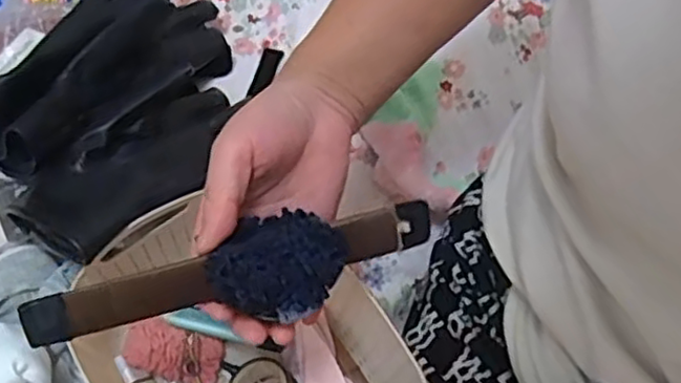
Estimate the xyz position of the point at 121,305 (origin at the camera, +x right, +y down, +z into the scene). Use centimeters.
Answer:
(-10.7, 5.6, 33.3)

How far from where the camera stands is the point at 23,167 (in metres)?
0.452

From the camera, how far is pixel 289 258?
33.5 centimetres

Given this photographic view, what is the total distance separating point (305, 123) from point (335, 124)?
19 millimetres

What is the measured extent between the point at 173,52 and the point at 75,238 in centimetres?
19.6

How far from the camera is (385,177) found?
57.4cm

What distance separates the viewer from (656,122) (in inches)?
9.43

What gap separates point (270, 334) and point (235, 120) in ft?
0.369

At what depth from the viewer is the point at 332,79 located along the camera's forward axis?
391 mm

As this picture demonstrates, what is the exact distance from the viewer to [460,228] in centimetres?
49.2

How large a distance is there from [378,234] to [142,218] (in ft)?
0.491

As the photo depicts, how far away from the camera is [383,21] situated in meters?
0.395

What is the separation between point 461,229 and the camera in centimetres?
49.1

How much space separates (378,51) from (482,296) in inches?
6.72

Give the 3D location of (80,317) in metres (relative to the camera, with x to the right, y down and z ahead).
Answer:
(-0.125, 0.061, 0.326)

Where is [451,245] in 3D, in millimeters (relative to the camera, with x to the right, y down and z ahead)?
(74, 37, 495)

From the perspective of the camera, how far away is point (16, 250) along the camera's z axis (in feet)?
1.560
